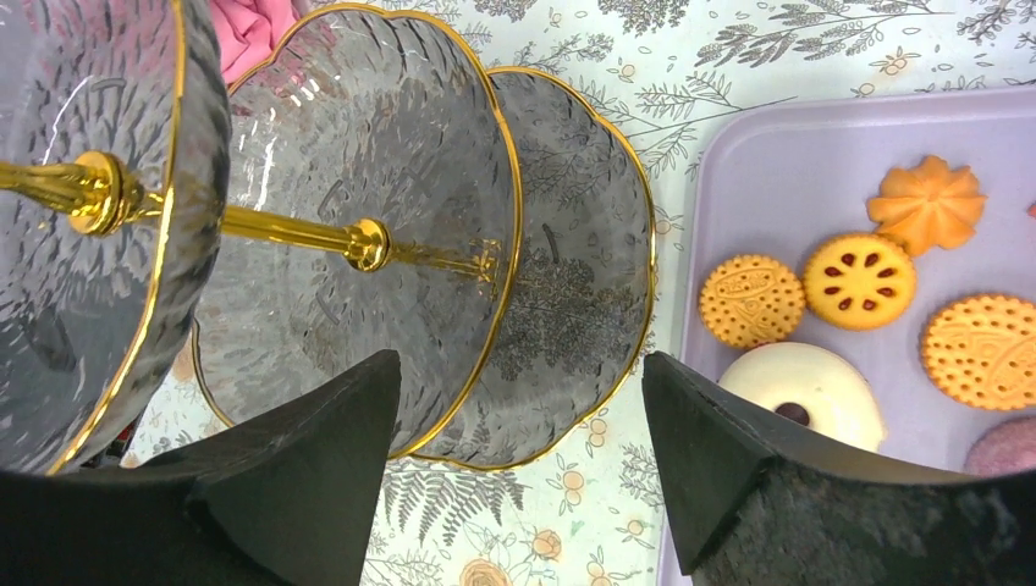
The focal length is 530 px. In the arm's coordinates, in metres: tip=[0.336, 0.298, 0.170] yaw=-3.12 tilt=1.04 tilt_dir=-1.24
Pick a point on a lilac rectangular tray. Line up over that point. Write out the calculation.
Lilac rectangular tray: at (797, 164)
Where the gripper would land: (660, 354)
Gap right in the image ≈ 0.073 m
Gap up in the image ≈ 0.094 m
Image right, in the arm's axes = (cos(yaw), sin(yaw)) = (cos(-3.12), sin(-3.12)) = (-1.000, -0.022)
Image up, in the arm's axes = (-sin(yaw), cos(yaw)) = (0.022, -1.000)
Move = gap right · image right + gap up · image up = 0.073 · (-1.000, -0.022) + 0.094 · (0.022, -1.000) = (-0.071, -0.096) m
Goal = tip + move = (0.336, 0.298) + (-0.071, -0.096) = (0.265, 0.202) m
Length of the move = √((-0.071)² + (-0.096)²) = 0.119 m
Lined up to begin with (within 0.02 m)? 0.119 ≥ 0.02, so no
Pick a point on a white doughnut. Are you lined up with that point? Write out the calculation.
White doughnut: at (789, 371)
Where the gripper would land: (660, 354)
Gap right in the image ≈ 0.065 m
Gap up in the image ≈ -0.007 m
Image right, in the arm's axes = (cos(yaw), sin(yaw)) = (cos(-3.12), sin(-3.12)) = (-1.000, -0.022)
Image up, in the arm's axes = (-sin(yaw), cos(yaw)) = (0.022, -1.000)
Move = gap right · image right + gap up · image up = 0.065 · (-1.000, -0.022) + (-0.007) · (0.022, -1.000) = (-0.065, 0.006) m
Goal = tip + move = (0.336, 0.298) + (-0.065, 0.006) = (0.271, 0.304) m
Length of the move = √((-0.065)² + 0.006²) = 0.065 m
Lined up (within 0.02 m)? 0.065 ≥ 0.02, so no
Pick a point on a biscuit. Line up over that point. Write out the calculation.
Biscuit: at (753, 299)
Where the gripper would land: (660, 354)
Gap right in the image ≈ 0.050 m
Gap up in the image ≈ 0.027 m
Image right, in the arm's axes = (cos(yaw), sin(yaw)) = (cos(-3.12), sin(-3.12)) = (-1.000, -0.022)
Image up, in the arm's axes = (-sin(yaw), cos(yaw)) = (0.022, -1.000)
Move = gap right · image right + gap up · image up = 0.050 · (-1.000, -0.022) + 0.027 · (0.022, -1.000) = (-0.049, -0.028) m
Goal = tip + move = (0.336, 0.298) + (-0.049, -0.028) = (0.287, 0.270) m
Length of the move = √((-0.049)² + (-0.028)²) = 0.056 m
Lined up to begin with (within 0.02 m)? 0.056 ≥ 0.02, so no
